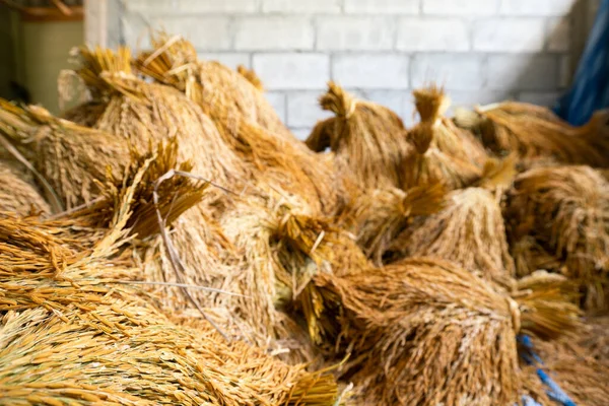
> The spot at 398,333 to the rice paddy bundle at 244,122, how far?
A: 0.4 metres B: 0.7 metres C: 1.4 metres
B
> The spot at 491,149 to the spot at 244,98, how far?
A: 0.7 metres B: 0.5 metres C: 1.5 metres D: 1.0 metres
D
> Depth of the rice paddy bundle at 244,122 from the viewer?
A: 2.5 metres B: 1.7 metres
B
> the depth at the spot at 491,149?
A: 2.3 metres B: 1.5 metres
A
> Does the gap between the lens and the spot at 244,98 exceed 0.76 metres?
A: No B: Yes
B
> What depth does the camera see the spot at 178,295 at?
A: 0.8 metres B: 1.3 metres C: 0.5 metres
B
